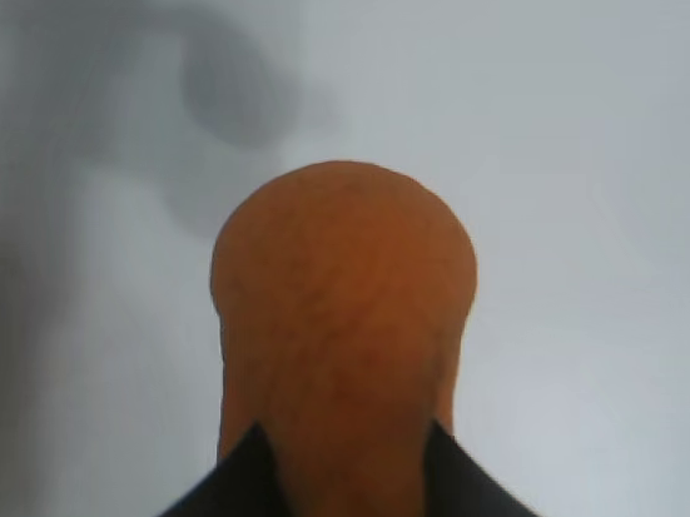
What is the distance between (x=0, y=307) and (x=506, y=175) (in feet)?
0.87

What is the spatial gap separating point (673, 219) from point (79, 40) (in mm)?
312

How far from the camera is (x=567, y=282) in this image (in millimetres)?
317

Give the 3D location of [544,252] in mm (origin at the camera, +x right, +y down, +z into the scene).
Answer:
(98, -3, 318)

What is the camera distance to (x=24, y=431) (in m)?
0.33

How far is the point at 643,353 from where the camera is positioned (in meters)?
0.32

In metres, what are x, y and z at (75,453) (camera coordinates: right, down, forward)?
(-0.137, 0.099, 0.332)

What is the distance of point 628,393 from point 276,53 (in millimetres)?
243

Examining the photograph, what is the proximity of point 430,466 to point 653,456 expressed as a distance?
10.95 inches

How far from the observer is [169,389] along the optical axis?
12.96 inches

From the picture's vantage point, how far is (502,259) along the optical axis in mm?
320

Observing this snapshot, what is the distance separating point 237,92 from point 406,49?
89 mm

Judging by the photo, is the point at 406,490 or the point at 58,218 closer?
the point at 406,490

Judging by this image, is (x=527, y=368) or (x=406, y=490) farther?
(x=527, y=368)

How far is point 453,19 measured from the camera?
321 mm

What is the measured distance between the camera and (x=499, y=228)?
0.32 metres

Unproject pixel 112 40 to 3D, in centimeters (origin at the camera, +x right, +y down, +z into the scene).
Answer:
(-12.0, -11.3, 33.1)

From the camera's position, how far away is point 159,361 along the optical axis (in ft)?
1.08

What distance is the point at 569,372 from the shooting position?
12.49 inches

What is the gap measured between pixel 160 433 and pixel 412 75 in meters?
0.22

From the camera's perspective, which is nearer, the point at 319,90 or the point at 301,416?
the point at 301,416
